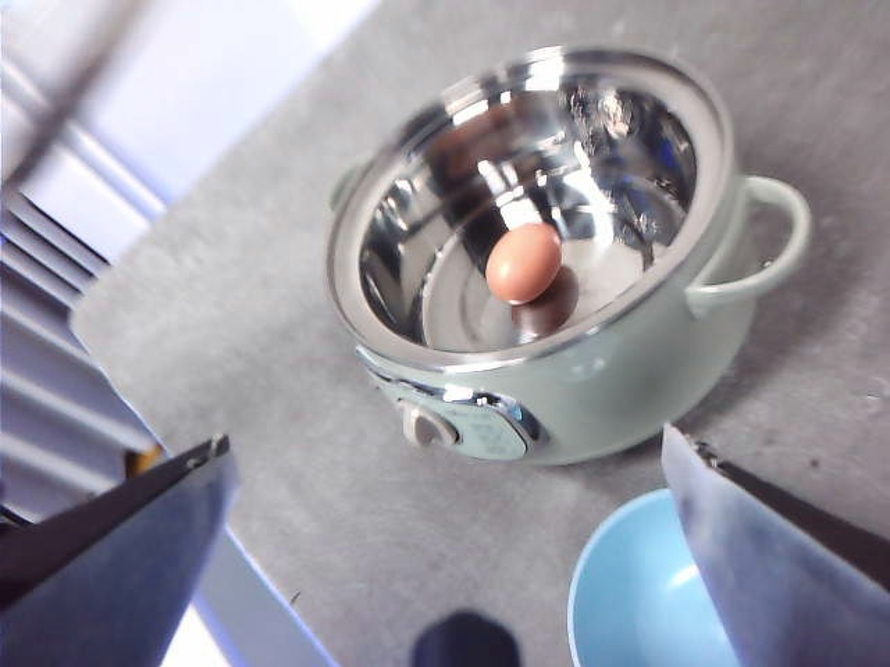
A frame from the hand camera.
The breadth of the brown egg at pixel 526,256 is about 5.5 cm.
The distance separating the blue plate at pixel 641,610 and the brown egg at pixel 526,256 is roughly 20.6 cm.
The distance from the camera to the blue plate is 31.7 cm.
